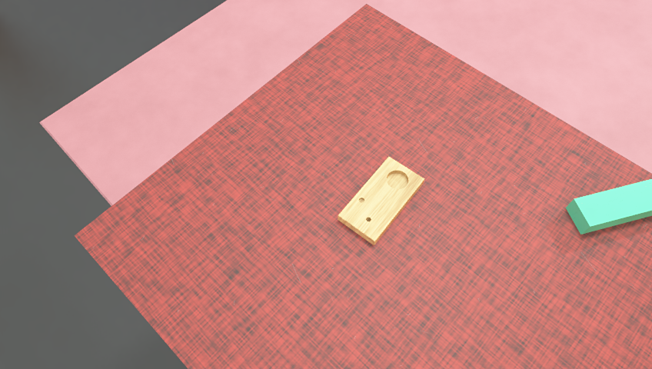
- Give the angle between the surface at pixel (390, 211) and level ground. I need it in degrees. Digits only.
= 0
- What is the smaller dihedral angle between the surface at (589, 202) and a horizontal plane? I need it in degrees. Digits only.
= 0
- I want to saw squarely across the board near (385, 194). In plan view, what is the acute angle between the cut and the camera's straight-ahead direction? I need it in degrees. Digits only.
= 51
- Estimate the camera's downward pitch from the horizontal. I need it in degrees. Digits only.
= 61
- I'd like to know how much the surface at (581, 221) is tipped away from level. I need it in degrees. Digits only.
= 89
